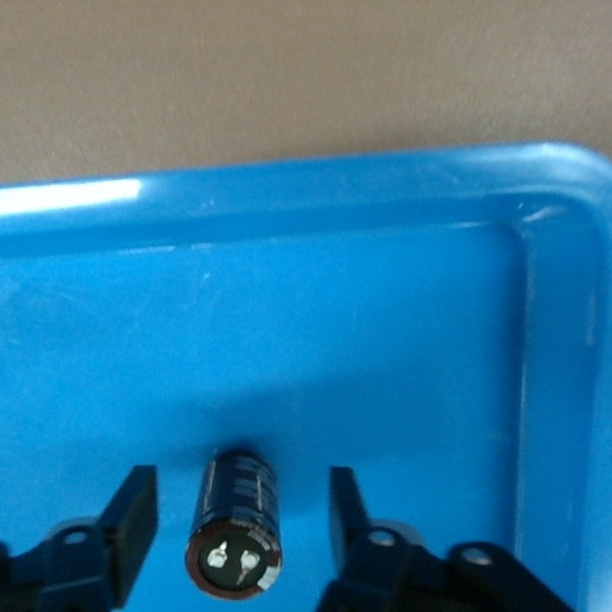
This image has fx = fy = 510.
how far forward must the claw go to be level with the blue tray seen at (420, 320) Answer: Approx. 2.8 centimetres.
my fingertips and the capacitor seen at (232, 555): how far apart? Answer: The capacitor seen at (232, 555) is 1.5 centimetres away.
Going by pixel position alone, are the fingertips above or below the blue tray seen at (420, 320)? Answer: The fingertips appear below the blue tray seen at (420, 320) in the photo.
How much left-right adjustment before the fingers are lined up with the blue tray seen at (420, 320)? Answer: Roughly 6.5 centimetres to the right.
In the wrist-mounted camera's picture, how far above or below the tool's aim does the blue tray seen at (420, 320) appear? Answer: It's 5.9 centimetres up.
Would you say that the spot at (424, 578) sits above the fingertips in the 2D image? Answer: No.
